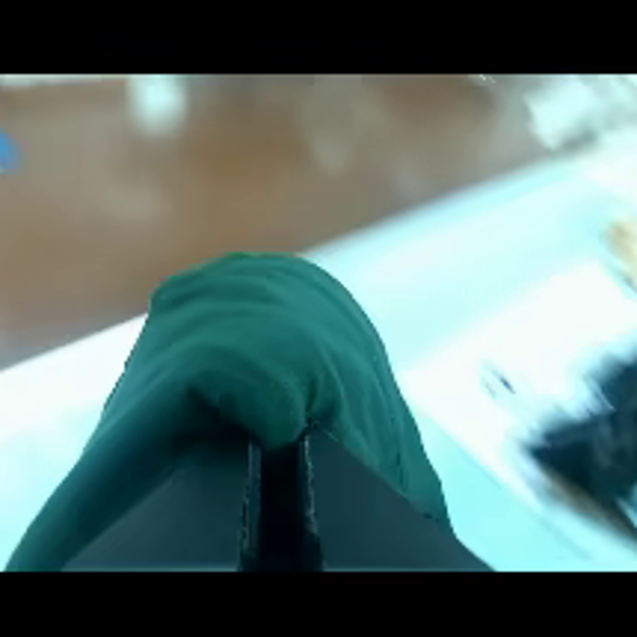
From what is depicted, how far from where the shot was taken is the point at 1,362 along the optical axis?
2.625 feet

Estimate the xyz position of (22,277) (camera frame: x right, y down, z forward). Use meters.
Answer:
(-0.381, -0.054, 0.903)

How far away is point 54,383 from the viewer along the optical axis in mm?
806

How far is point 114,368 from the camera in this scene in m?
0.85

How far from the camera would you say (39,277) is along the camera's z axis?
91.3 cm

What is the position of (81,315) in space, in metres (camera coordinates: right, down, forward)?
(-0.300, -0.004, 0.893)

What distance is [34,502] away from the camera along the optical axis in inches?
27.17

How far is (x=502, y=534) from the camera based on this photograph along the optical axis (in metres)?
0.85

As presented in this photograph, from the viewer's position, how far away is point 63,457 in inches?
29.15

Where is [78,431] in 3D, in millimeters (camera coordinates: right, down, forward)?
(-264, 124, 771)

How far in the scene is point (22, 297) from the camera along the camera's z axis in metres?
0.88

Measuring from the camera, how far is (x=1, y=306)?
858 mm
